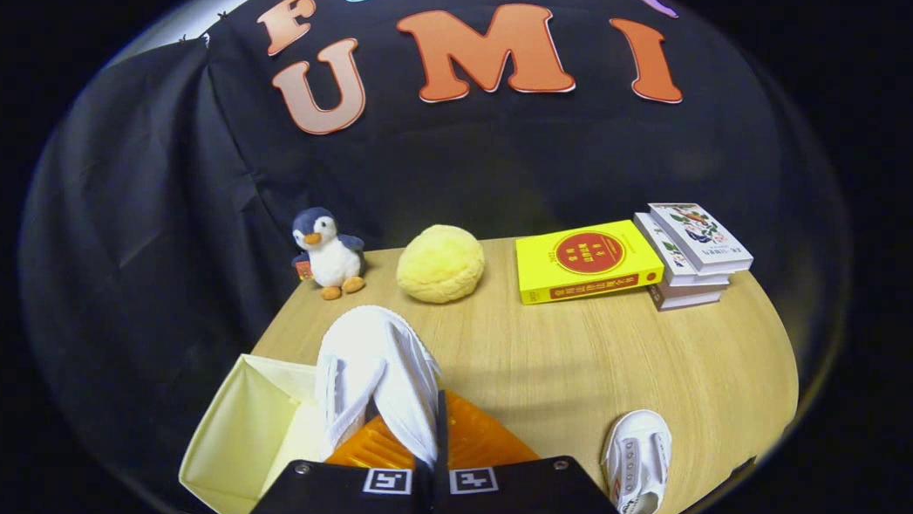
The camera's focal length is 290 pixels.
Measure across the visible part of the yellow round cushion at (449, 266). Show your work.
Real size: about 14.7 cm
Edge pixels: (401, 254), (481, 274)
Size in the image = sqrt((481 - 401)^2 + (274 - 254)^2) = 82 px
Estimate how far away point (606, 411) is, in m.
0.28
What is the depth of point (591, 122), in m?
0.48
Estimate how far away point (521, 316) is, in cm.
45.4
